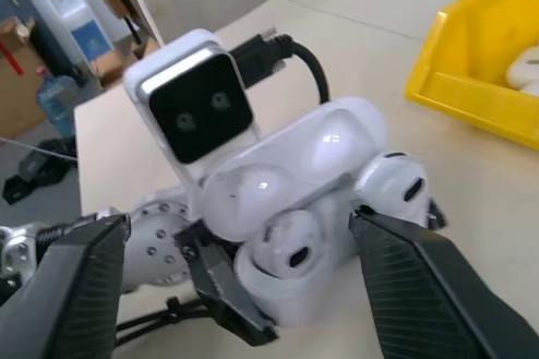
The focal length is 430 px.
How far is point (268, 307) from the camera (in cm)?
13.4
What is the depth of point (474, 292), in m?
0.065
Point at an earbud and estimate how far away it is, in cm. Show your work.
Pixel: (288, 246)
Edges: (265, 271), (315, 216)
Size in pixels = √((315 - 265)² + (271 - 216)²) = 74 px
Real size ≈ 2.3 cm
Depth = focal length · real size / size in pixels = 430 · 2.3 / 74 = 13.4 cm
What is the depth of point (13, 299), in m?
0.066
